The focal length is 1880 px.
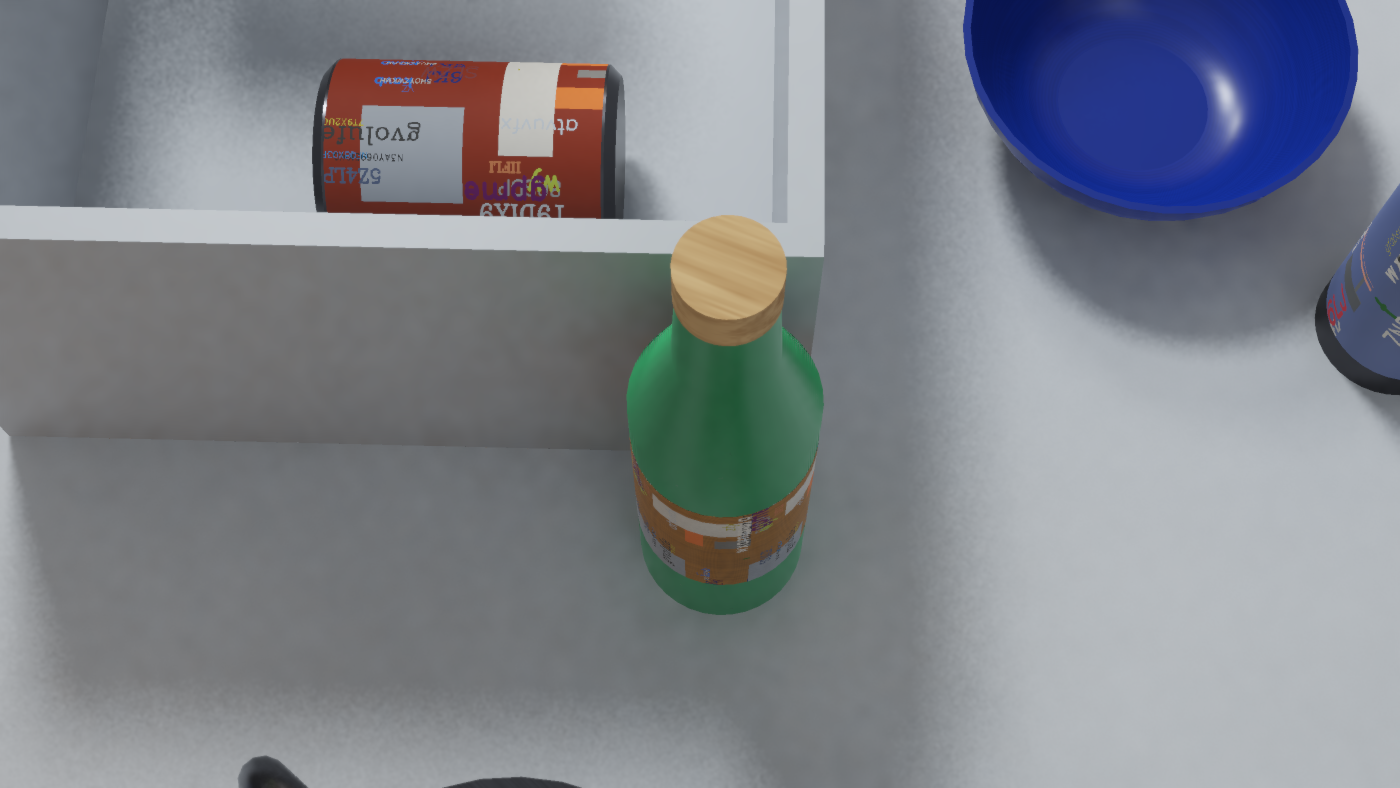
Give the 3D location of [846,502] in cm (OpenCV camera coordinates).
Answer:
(5.5, 4.1, 70.3)

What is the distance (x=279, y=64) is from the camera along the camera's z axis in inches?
30.35

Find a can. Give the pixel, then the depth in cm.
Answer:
(470,139), 67.5 cm

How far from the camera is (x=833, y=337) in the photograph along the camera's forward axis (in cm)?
72.8

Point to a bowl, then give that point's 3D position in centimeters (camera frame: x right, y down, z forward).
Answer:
(1163, 96), at (18.9, -12.1, 76.3)

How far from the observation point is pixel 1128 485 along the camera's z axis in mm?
705

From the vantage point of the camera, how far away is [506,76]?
0.687m

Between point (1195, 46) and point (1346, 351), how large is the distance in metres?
0.146

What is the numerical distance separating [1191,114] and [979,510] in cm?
19.2

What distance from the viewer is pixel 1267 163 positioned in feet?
2.392

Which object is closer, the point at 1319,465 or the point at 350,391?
the point at 350,391

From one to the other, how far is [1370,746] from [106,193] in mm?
525

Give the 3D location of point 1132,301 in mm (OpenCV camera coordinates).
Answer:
(169, -36, 733)

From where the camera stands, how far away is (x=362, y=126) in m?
0.676

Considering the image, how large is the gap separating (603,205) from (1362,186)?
31.0 centimetres

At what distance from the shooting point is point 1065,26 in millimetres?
771

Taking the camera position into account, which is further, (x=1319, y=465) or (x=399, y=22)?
(x=399, y=22)

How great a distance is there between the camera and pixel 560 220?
0.557 m
